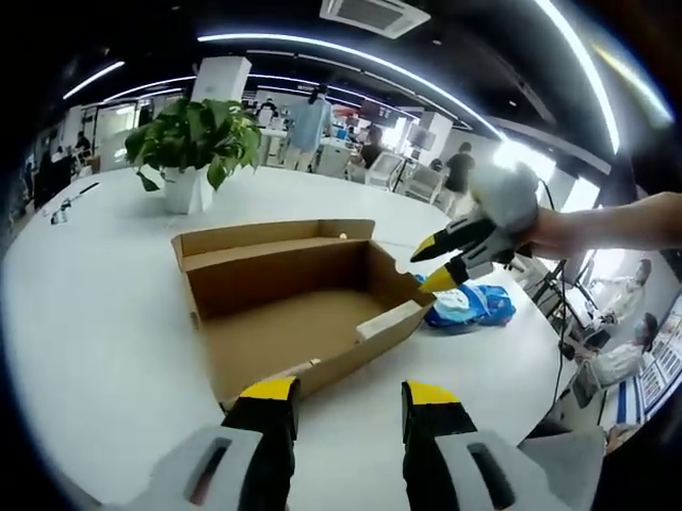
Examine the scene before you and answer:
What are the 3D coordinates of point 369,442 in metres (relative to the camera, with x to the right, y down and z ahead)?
(0.020, 0.184, 0.203)

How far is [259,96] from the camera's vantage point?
160.25 inches

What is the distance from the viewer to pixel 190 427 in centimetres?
14.8

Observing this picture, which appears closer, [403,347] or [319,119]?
[403,347]

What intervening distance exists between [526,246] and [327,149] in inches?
117.47

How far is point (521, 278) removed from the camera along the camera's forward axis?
6.765 ft

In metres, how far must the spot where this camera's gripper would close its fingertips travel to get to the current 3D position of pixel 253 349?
0.177

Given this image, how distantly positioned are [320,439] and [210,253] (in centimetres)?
32.6

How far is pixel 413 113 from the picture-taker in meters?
4.691

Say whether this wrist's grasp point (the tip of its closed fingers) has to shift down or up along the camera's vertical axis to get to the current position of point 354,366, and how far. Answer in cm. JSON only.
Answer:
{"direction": "down", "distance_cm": 5.6}

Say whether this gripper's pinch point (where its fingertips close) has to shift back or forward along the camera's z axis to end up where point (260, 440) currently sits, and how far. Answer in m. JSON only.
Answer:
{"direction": "back", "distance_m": 0.069}

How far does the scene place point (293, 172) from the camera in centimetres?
91.6

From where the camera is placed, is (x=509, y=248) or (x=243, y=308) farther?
(x=243, y=308)

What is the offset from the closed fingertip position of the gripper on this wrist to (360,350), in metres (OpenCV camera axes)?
(0.012, 0.026, 0.104)

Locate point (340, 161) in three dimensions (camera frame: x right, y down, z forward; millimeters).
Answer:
(-149, -1584, 2761)

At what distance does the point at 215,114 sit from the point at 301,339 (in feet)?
1.431

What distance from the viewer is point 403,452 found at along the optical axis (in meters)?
0.198

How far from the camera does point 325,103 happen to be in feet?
6.432

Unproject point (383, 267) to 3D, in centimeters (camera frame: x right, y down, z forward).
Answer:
(5.2, -1.7, 36.6)

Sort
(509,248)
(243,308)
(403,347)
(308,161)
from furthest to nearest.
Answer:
(308,161) > (403,347) > (243,308) > (509,248)

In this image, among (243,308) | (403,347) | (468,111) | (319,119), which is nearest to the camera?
(243,308)

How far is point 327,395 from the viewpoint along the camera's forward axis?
0.781ft

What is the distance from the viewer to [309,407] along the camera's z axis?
21.9cm

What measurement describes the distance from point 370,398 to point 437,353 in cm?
15.2

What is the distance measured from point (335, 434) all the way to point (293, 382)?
162mm

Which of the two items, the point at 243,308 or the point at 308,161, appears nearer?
the point at 243,308

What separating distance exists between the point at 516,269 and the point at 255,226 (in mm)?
3124
